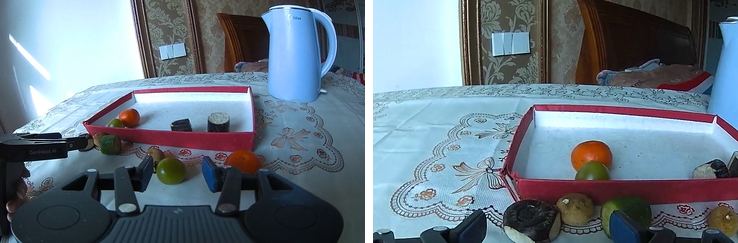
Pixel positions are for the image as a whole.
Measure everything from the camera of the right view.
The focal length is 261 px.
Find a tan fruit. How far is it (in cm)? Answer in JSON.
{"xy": [575, 208], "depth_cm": 20.3}
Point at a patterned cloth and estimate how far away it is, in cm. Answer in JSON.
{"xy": [395, 147], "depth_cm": 33.5}
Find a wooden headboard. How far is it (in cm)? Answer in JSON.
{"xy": [631, 37], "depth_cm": 142.7}
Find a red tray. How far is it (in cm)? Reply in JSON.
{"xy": [648, 190], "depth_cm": 22.3}
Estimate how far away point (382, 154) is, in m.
0.315
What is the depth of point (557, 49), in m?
1.204
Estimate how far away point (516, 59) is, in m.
1.014
